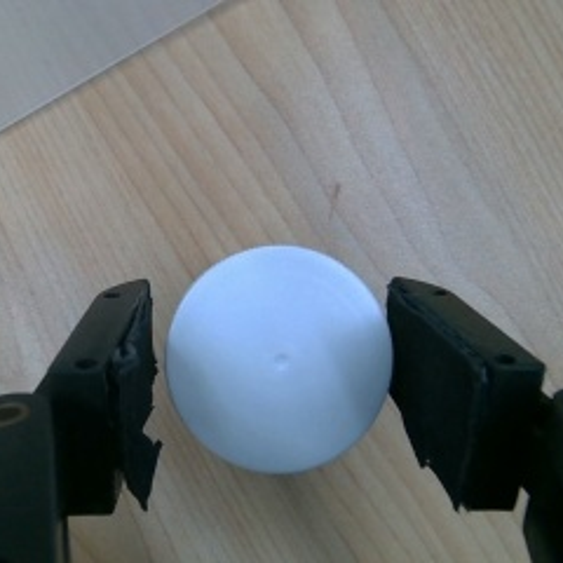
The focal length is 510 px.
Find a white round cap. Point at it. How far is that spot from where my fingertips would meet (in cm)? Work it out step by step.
Where the fingertips would meet: at (266, 311), depth ≈ 11.2 cm
White round cap: at (280, 346), depth ≈ 8.3 cm
Forward = object depth - fingertip depth = 8.3 - 11.2 = -2.9 cm
Right of the fingertips ≈ 0.0 cm
Down from the fingertips ≈ 0.4 cm
Straight-line distance = √(forward² + right² + down²) = √((-2.9)² + 0.0² + 0.4²) = 2.9 cm
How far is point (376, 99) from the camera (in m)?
0.143
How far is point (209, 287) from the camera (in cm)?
8.5
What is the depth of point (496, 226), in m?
0.146
